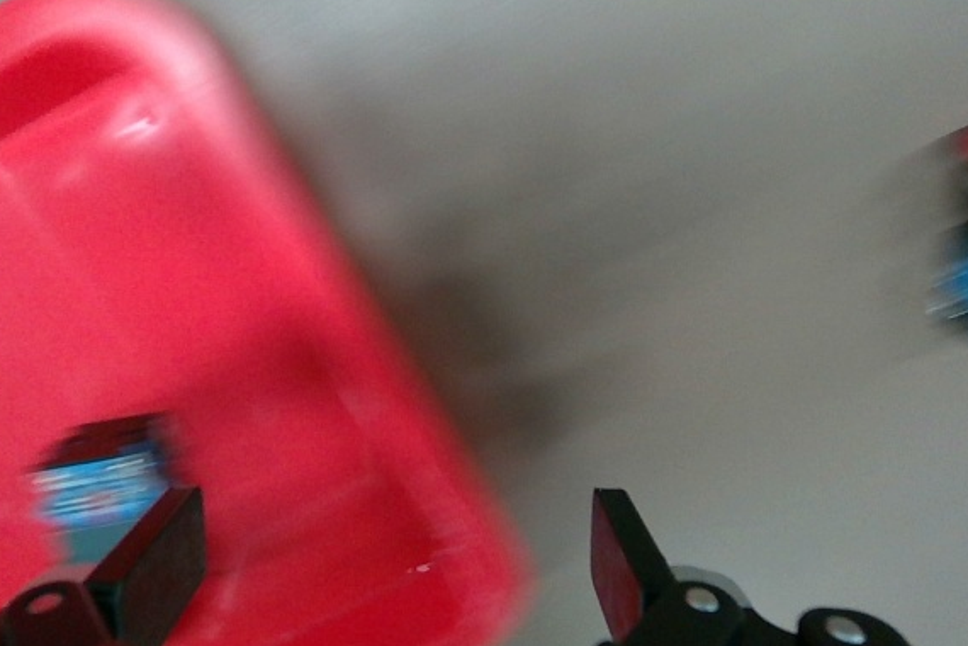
- Along the gripper's pointing axis, does a displacement of 0.033 meters bring the fingertips beyond the plane level with the delivered button at x=104, y=471? True or false?
- False
- If the gripper's fingertips can travel only 0.09 meters, is the red tray at x=61, y=264 within reach? True or false?
- False
- To get to the red tray at x=61, y=264, what vertical direction in the photo does the delivered button at x=104, y=471 need to move in?
- Up
- What lateral direction should the gripper take to retreat from the delivered button at x=104, y=471?
- Right
